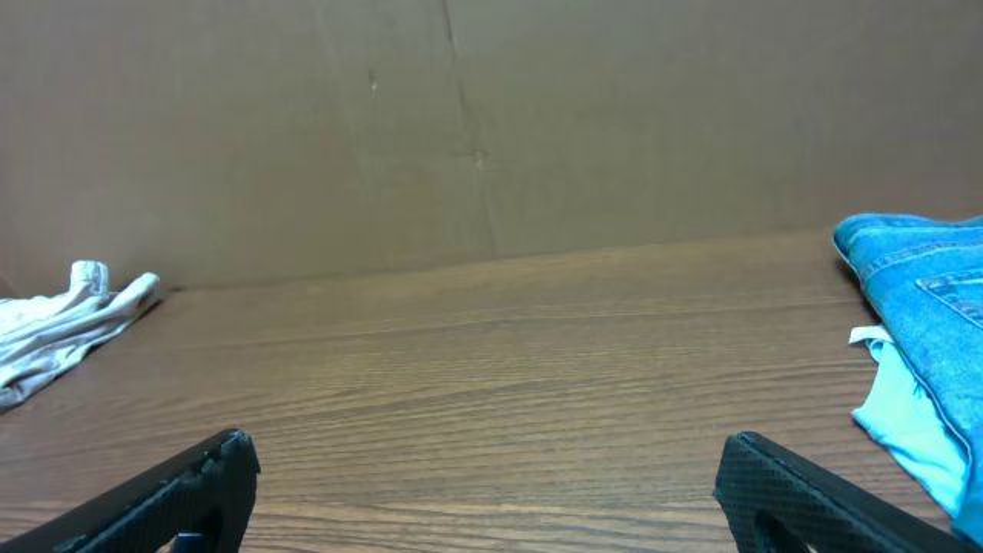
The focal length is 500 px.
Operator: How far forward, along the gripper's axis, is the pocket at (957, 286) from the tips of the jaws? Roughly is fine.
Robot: 26 centimetres
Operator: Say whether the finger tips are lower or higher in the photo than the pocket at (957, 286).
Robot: Lower
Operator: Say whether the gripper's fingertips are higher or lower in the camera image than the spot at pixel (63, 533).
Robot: Higher
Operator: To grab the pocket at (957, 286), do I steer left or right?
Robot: Right
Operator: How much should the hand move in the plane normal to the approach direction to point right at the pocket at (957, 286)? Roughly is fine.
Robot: Right 34 centimetres, down 9 centimetres
